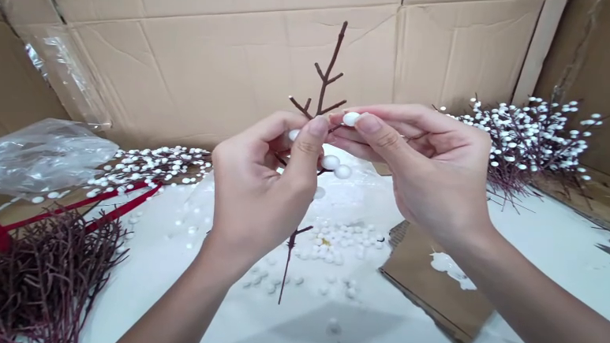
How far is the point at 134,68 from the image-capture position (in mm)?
540

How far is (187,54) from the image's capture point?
1.693 ft

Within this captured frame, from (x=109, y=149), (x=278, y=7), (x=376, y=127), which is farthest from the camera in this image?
(x=109, y=149)

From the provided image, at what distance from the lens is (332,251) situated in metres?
0.398

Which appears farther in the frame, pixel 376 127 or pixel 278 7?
pixel 278 7

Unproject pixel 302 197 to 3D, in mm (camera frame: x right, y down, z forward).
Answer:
(-1, 17, 137)

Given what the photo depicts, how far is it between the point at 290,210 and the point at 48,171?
1.974 ft

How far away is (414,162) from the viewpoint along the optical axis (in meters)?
0.138

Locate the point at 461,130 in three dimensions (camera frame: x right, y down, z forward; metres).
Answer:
(0.089, -0.030, 0.141)

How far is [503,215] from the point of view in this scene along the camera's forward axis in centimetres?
44.1

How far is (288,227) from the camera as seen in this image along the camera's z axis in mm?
146

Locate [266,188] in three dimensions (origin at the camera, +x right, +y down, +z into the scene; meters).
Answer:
(-0.019, 0.011, 0.138)

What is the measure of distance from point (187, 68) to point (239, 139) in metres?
0.558

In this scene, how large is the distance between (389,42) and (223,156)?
1.879 ft

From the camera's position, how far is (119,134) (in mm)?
690

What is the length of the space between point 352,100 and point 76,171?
0.641m

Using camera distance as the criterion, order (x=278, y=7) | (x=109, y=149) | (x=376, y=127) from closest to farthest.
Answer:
(x=376, y=127), (x=278, y=7), (x=109, y=149)

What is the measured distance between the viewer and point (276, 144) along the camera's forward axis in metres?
0.170

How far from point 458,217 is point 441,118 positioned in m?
0.072

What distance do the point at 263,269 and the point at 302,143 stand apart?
30.9 centimetres

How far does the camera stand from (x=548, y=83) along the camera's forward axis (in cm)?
55.1
